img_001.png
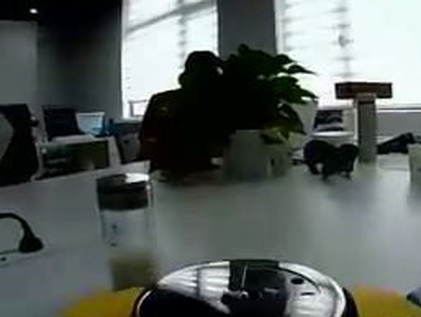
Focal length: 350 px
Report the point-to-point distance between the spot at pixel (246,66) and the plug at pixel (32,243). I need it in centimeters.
roughly 73 centimeters

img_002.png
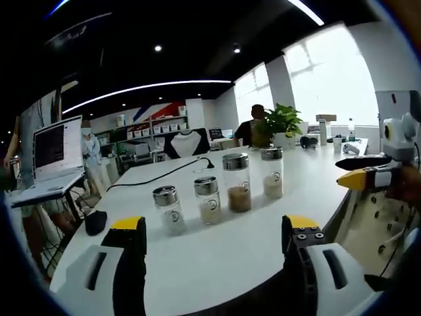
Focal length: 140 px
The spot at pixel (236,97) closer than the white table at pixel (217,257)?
no

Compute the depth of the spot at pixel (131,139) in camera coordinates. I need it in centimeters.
roughly 448 centimeters

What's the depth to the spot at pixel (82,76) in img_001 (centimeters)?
roughly 497 centimeters

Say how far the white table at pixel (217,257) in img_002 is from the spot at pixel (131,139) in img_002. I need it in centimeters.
roughly 539 centimeters

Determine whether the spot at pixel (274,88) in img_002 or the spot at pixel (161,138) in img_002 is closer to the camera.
the spot at pixel (274,88) in img_002

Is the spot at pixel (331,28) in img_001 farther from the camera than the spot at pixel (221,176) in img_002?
yes

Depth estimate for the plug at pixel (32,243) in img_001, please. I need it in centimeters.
roughly 44 centimeters

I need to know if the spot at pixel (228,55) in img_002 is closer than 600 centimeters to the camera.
yes

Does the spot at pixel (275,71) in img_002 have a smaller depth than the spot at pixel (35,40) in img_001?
yes

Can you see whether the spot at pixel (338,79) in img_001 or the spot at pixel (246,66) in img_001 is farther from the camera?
the spot at pixel (338,79) in img_001

